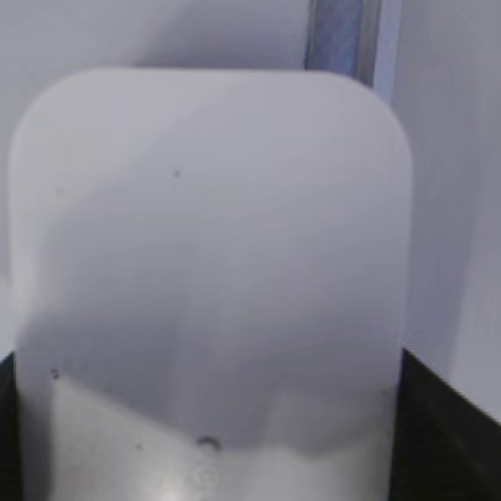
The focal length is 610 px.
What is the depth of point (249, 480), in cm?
10.3
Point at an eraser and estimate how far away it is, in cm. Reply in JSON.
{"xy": [208, 244], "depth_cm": 9.7}
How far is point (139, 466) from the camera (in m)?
0.101
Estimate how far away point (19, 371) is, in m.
0.098
